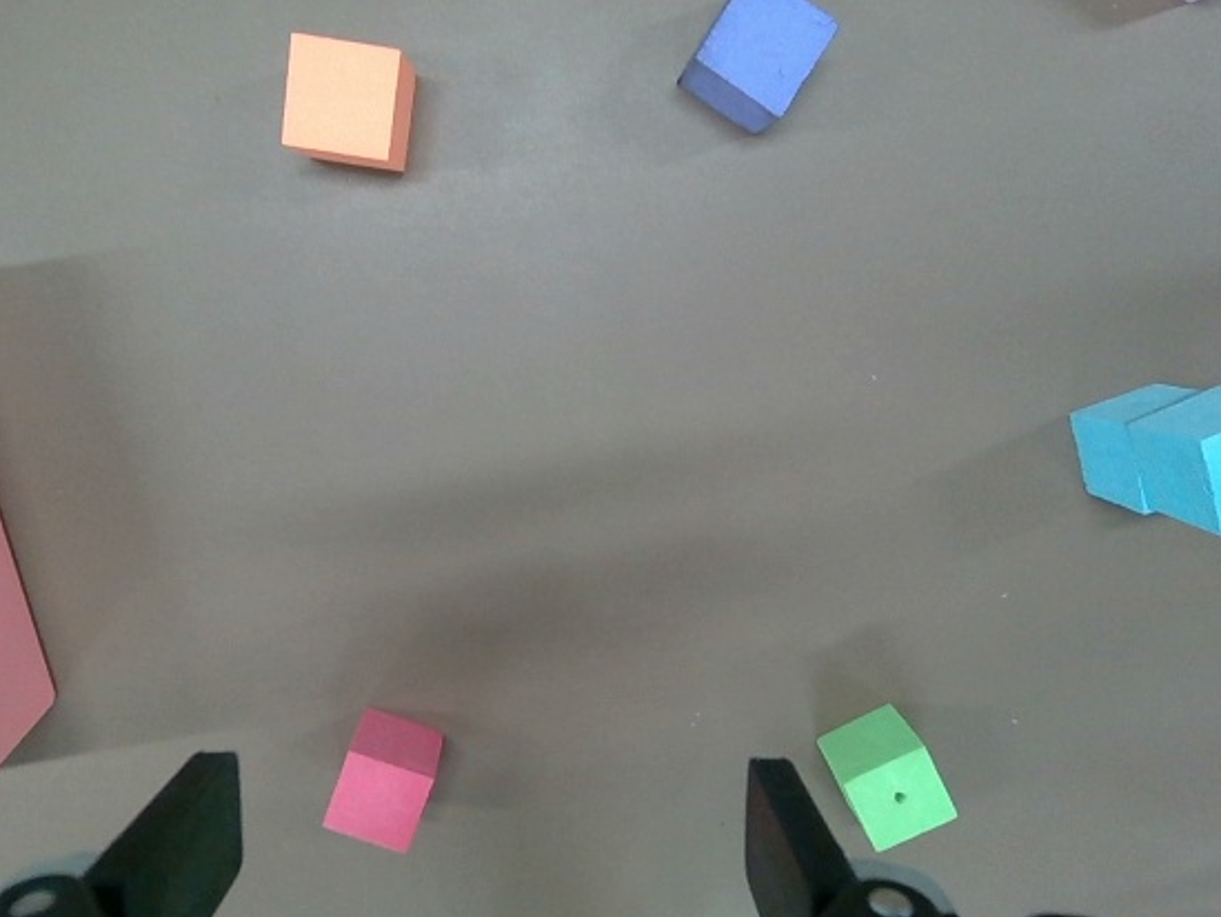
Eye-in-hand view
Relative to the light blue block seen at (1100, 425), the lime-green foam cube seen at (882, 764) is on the left in the image.
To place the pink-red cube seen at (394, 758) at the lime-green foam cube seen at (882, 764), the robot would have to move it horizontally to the right in the image.
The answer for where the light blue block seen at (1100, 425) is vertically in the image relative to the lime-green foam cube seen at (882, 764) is up.
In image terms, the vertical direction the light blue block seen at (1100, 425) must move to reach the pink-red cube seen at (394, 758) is down.
